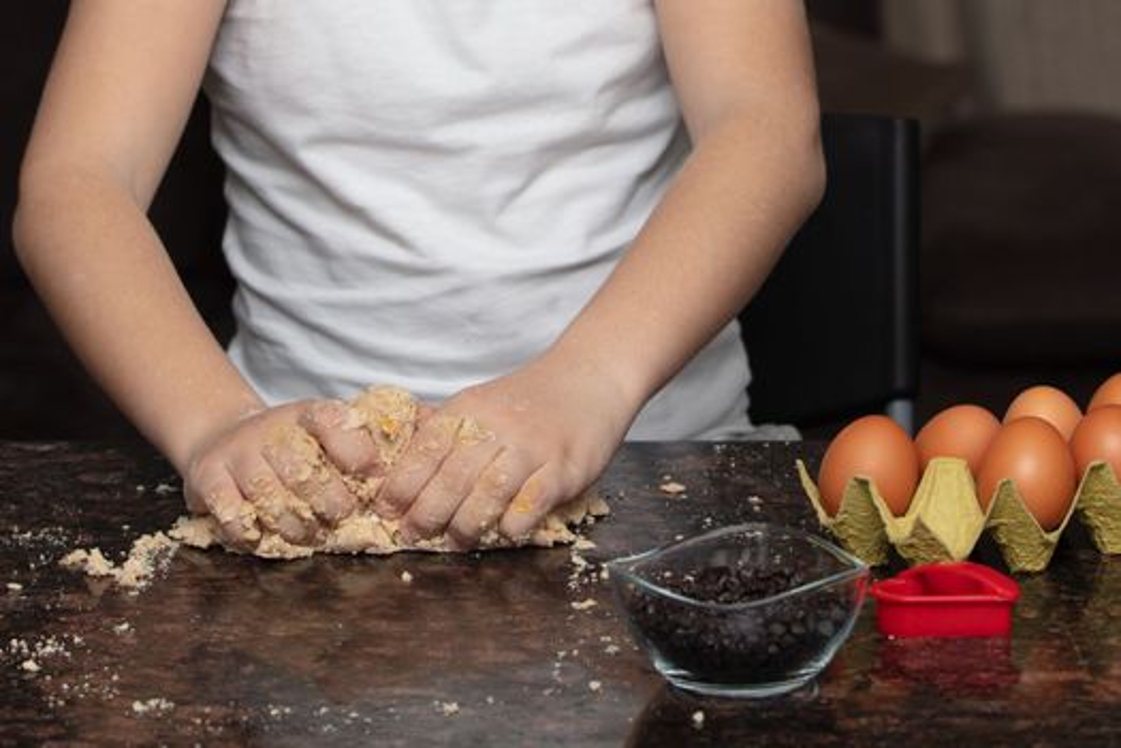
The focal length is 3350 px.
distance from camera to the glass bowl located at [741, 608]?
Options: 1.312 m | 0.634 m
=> 1.312 m
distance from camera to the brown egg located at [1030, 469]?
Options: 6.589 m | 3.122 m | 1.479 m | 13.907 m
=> 1.479 m
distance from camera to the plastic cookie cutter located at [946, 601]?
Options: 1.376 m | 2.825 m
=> 1.376 m
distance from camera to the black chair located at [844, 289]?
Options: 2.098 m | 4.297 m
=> 2.098 m
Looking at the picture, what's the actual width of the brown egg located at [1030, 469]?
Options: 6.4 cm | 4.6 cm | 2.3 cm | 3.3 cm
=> 4.6 cm
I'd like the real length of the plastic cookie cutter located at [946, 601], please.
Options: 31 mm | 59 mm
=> 59 mm
